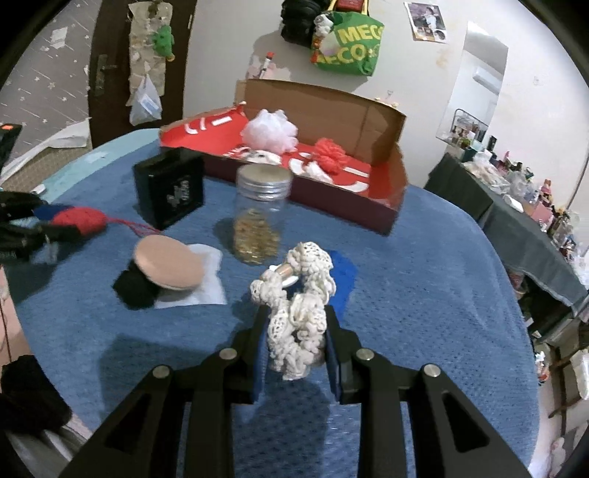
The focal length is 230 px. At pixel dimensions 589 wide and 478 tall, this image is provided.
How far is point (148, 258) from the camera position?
0.412 ft

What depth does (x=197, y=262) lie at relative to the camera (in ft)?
0.489

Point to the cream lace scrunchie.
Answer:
(298, 323)

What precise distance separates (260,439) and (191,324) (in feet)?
0.299

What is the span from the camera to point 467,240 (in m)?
0.307

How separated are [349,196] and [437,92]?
48.90 inches

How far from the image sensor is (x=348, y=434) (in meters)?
0.105

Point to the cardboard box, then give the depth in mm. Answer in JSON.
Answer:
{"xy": [386, 206], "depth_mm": 226}

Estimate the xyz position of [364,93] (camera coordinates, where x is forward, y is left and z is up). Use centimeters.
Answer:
(97.7, -39.1, 89.9)

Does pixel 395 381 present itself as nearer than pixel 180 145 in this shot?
Yes

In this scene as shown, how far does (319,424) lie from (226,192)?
26.5cm

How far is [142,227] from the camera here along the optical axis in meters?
0.202

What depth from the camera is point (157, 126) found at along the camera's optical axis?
118.0 cm

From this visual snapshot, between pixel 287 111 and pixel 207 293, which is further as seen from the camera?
pixel 287 111

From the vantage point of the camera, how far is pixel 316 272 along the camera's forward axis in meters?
0.130

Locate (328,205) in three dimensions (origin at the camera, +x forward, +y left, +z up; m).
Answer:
(0.258, -0.040, 0.058)

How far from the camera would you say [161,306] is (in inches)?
5.77

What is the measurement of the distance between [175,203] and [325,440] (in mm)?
241

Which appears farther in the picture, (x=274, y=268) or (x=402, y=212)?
(x=402, y=212)
